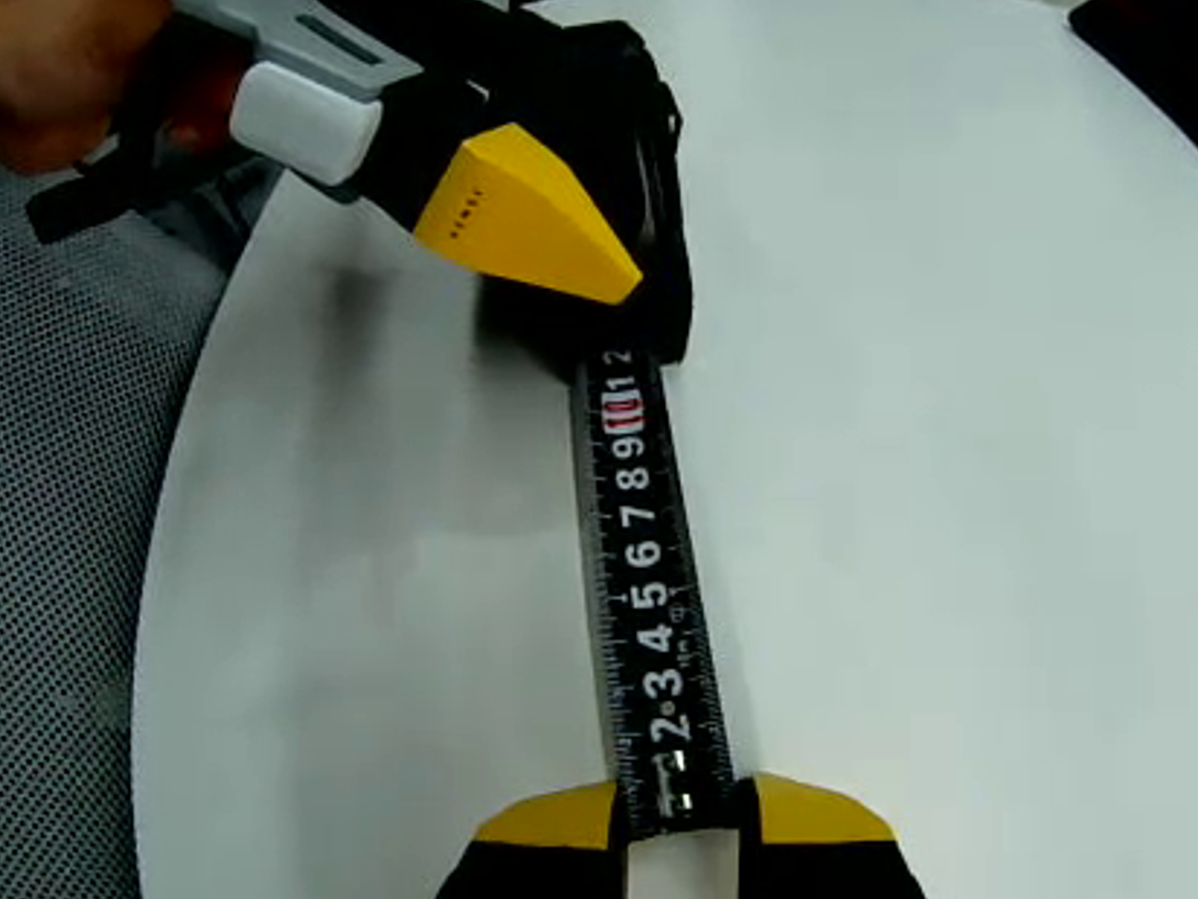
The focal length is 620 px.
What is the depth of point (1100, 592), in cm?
13.7
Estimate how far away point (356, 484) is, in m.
0.169
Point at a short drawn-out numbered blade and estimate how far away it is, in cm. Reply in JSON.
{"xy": [673, 769], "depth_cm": 10.7}
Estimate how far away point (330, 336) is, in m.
0.201
